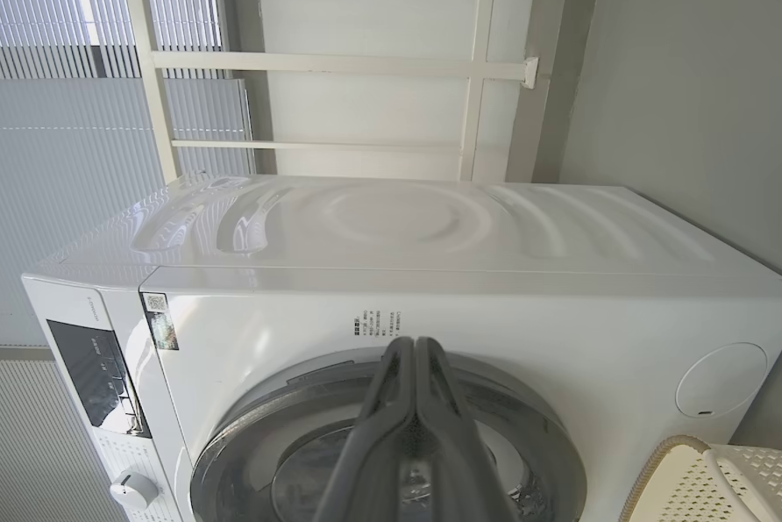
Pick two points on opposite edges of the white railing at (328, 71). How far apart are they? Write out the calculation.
Real size: about 89.1 cm
Edges: (141, 73), (535, 70)
Apparent size = sqrt((535 - 141)^2 + (73 - 70)^2) = 394 px
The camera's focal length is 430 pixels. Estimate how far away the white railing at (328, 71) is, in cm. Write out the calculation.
Depth = focal length * real size / apparent size = 430 * 89.1 / 394 = 97.2 cm
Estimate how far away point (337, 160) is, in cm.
116.8
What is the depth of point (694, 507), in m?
0.520
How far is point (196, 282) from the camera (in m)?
0.402
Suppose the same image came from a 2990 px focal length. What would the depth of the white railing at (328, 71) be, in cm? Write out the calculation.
Depth = focal length * real size / apparent size = 2990 * 89.1 / 394 = 676.2 cm
